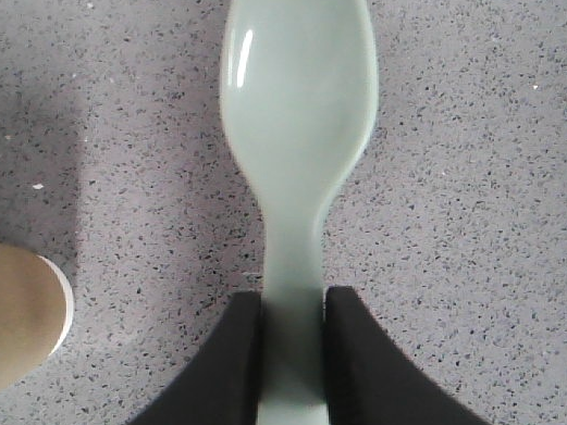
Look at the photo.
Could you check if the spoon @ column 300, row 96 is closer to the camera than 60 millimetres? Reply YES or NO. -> NO
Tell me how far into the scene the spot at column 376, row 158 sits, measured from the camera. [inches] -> 11.3 inches or so.
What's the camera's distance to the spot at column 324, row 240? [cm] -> I'd say 28.3 centimetres.
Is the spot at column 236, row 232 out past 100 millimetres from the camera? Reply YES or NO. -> YES
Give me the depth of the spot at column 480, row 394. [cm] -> 27.5 centimetres or so.
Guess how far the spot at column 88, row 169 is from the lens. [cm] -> Its depth is about 28.6 centimetres.
